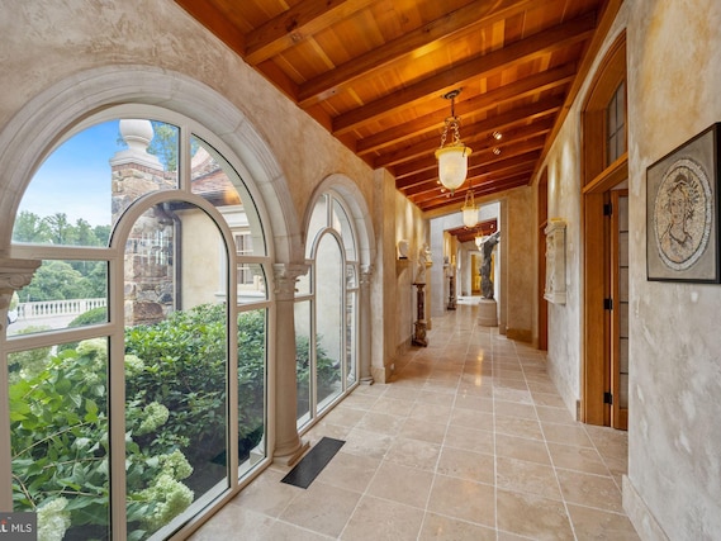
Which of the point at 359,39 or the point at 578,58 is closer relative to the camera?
the point at 359,39

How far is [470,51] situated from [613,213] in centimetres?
202

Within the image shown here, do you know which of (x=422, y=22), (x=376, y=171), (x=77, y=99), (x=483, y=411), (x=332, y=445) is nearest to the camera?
(x=77, y=99)

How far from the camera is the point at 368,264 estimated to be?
4.35 m

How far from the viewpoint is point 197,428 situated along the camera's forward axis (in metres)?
2.06

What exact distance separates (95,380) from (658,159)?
301cm

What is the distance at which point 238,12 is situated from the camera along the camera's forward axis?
1937 mm

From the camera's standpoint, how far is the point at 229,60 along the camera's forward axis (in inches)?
79.6

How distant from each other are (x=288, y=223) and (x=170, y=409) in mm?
1497

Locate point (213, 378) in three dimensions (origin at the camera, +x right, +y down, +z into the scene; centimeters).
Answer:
(-102, 75, 216)

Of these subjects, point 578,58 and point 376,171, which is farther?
point 376,171

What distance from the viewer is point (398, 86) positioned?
2955mm

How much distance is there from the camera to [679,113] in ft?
4.79

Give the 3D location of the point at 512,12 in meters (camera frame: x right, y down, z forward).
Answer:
(0.96, -1.64, 2.02)

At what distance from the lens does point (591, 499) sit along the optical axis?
214cm

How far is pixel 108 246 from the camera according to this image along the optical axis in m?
1.53

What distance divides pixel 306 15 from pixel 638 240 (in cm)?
237

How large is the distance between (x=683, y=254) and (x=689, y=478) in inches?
38.9

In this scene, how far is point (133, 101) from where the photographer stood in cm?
161

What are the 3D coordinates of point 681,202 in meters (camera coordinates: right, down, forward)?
(1.40, -0.30, 1.41)

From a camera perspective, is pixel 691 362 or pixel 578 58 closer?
pixel 691 362

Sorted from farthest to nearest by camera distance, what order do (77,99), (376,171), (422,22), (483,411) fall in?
(376,171), (483,411), (422,22), (77,99)

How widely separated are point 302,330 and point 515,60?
3017mm
